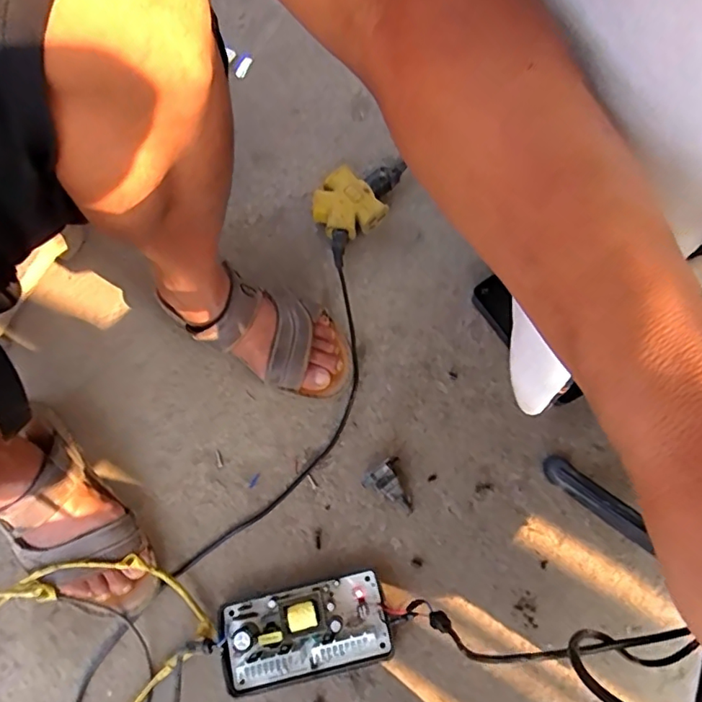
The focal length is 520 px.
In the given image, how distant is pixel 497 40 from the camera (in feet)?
0.652

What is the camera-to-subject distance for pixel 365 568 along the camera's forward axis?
56.7cm

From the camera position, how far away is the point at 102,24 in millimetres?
190

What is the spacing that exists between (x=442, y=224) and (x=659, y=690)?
569 mm

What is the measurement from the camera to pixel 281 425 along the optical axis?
24.24 inches

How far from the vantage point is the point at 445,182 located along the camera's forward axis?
0.231 m

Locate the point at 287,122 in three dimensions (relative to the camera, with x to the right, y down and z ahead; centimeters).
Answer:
(-9.0, -32.2, 73.3)

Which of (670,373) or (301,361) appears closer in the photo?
(670,373)

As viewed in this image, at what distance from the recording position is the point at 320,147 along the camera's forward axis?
0.711 meters

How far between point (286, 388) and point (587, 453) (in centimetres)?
35.2

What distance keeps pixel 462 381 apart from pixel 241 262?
1.044 feet

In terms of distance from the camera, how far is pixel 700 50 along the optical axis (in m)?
0.169

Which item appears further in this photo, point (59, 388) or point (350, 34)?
point (59, 388)

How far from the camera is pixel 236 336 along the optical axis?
579 millimetres

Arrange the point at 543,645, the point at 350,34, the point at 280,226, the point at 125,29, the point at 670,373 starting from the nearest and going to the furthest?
1. the point at 670,373
2. the point at 125,29
3. the point at 350,34
4. the point at 543,645
5. the point at 280,226

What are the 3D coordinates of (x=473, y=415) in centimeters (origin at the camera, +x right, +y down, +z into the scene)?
(14.3, 7.5, 60.7)

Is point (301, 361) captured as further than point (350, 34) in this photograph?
Yes

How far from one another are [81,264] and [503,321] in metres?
0.528

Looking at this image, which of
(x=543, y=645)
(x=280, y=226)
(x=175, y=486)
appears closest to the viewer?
(x=543, y=645)

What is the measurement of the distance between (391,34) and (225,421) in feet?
1.565

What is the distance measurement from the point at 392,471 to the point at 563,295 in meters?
0.428

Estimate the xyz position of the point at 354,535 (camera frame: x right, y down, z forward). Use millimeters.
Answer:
(4, 205, 577)

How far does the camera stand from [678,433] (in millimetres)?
136
